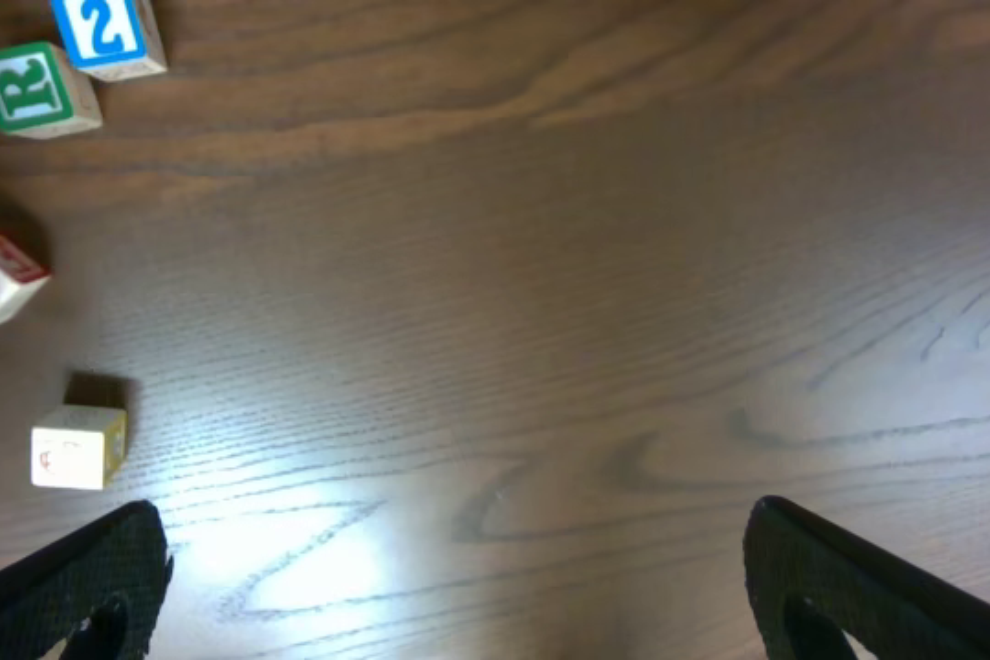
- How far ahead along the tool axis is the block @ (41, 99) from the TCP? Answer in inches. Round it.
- 7 inches from the fingertips.
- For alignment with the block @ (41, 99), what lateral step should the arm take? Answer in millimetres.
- Best guess: 163 millimetres left.
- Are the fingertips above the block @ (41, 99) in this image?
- No.
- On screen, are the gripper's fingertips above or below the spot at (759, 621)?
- In the frame, the gripper's fingertips are above the spot at (759, 621).
